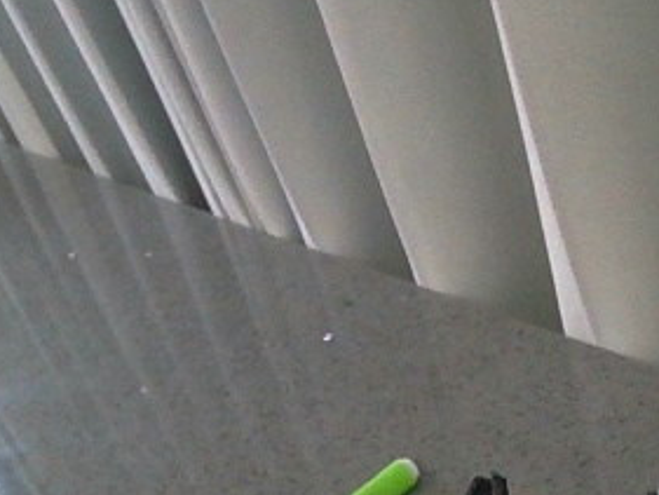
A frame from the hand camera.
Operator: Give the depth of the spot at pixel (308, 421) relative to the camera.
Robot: It's 541 millimeters away.
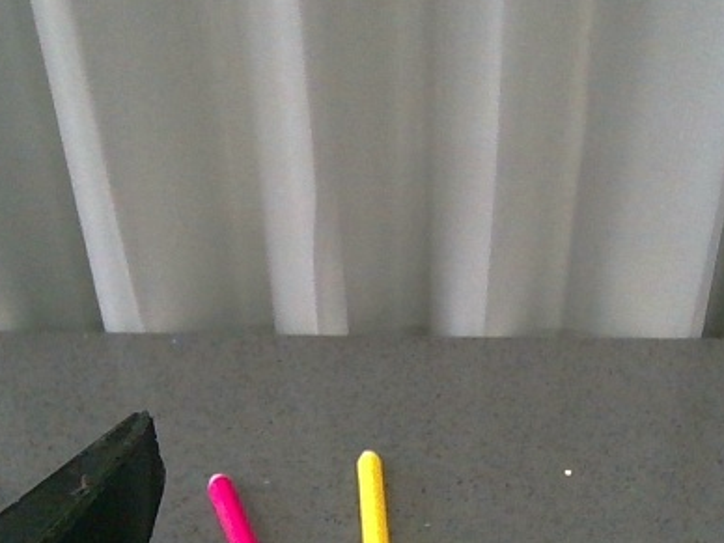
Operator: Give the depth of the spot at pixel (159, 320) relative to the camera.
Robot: It's 666 millimeters away.
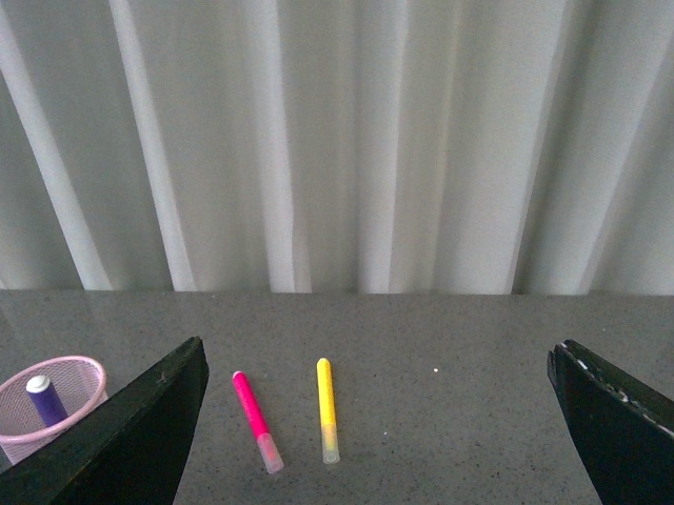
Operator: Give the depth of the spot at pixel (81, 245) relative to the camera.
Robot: It's 617 millimeters away.
